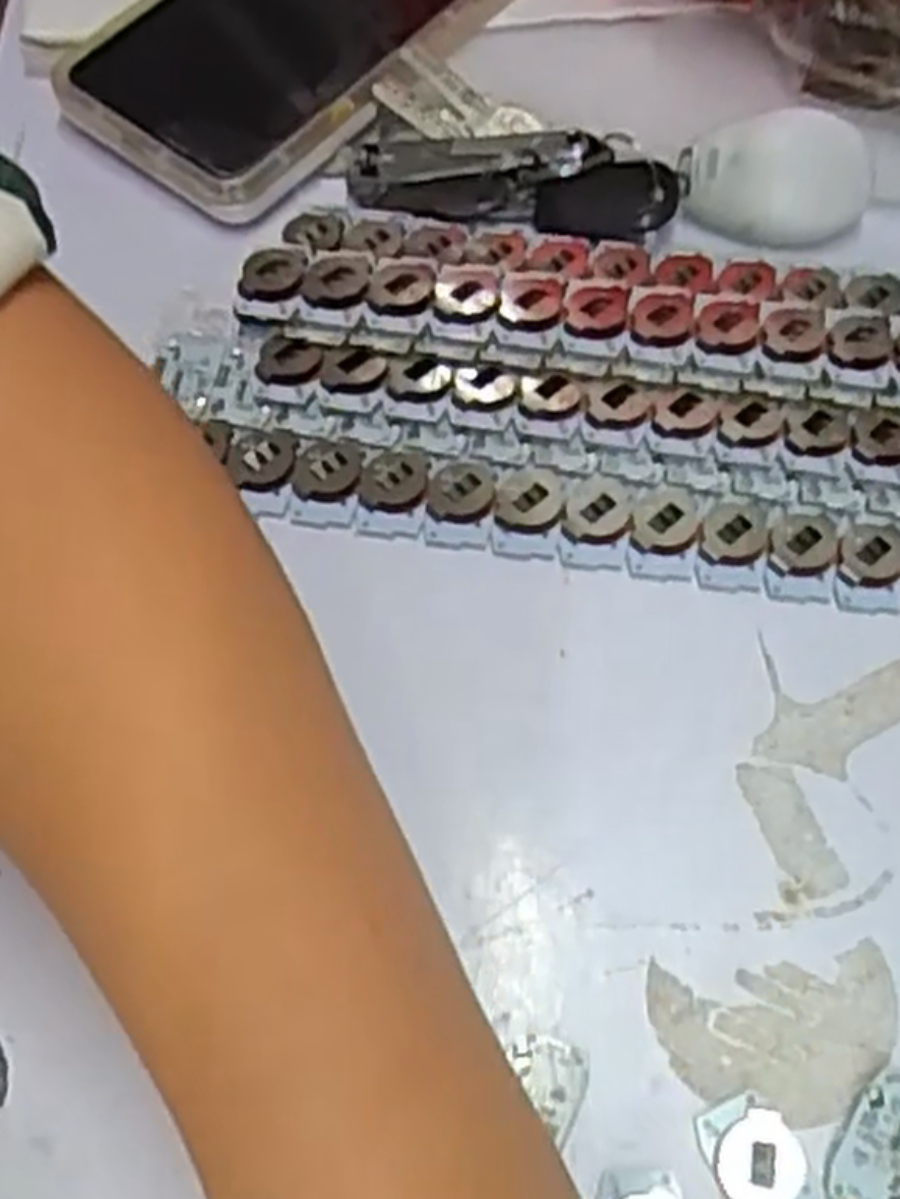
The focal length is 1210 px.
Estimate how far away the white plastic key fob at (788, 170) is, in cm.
36.6
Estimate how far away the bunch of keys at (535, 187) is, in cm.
35.9
